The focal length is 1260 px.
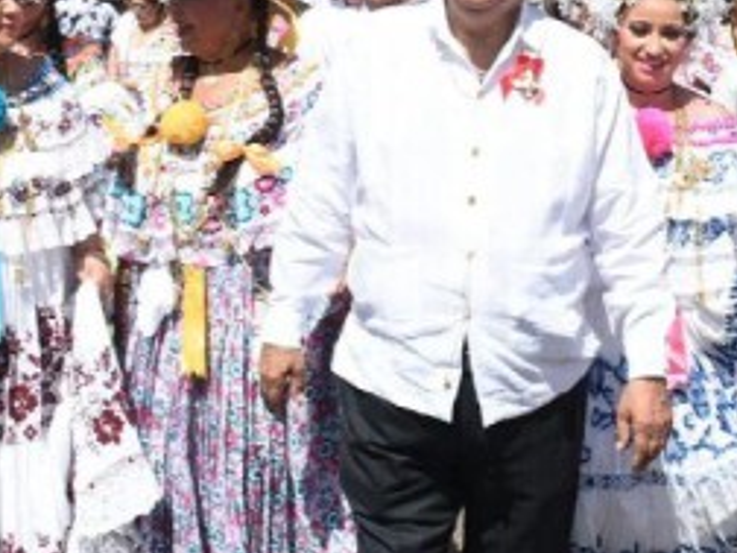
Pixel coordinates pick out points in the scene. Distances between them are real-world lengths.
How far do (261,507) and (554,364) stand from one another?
3.38 feet

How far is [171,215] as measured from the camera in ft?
10.4

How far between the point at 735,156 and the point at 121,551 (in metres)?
1.93

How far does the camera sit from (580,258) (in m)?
2.61

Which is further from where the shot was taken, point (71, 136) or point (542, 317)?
point (71, 136)

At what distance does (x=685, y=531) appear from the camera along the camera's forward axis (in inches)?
134

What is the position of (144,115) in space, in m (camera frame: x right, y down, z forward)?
(-0.57, -0.41, 3.24)

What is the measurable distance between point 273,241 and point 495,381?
0.80m

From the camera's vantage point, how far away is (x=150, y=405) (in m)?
3.24

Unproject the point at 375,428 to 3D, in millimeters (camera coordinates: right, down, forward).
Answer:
(18, 317, 2679)

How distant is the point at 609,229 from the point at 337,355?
25.7 inches

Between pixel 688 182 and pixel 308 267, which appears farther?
pixel 688 182

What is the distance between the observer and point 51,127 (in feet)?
10.3

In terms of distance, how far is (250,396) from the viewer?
322cm

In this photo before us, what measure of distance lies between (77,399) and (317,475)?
25.1 inches

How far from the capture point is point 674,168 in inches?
134

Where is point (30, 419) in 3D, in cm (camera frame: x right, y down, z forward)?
(-81, 34, 314)

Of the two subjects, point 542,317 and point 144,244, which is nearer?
point 542,317

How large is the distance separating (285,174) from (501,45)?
77cm

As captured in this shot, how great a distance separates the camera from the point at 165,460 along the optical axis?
3.23 meters

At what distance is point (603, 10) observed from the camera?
3430 mm
